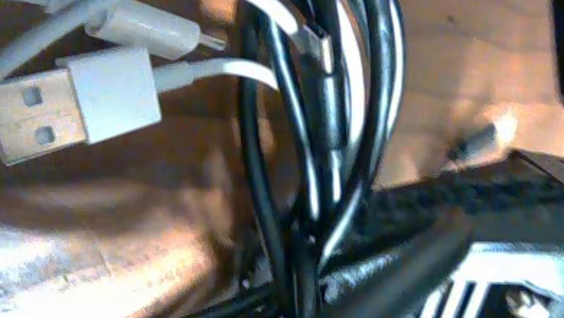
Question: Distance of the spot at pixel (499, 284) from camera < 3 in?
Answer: No

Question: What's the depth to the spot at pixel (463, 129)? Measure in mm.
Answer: 212

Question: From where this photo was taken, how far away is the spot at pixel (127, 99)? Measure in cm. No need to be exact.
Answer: 8

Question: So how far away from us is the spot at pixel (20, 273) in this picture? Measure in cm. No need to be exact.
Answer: 9

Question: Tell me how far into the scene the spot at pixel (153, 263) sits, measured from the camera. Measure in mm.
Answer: 112

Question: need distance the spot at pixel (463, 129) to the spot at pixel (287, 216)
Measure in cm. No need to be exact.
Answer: 13

